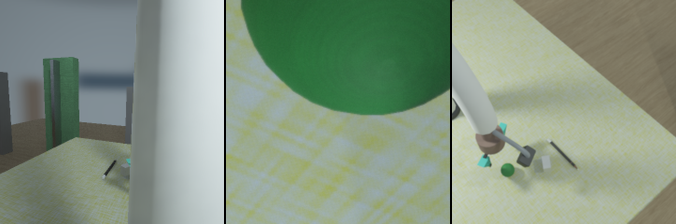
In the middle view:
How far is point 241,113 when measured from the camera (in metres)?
0.159

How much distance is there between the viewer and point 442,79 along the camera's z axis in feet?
0.343

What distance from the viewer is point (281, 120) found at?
16.1 cm

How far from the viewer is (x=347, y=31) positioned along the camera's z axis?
9.6cm
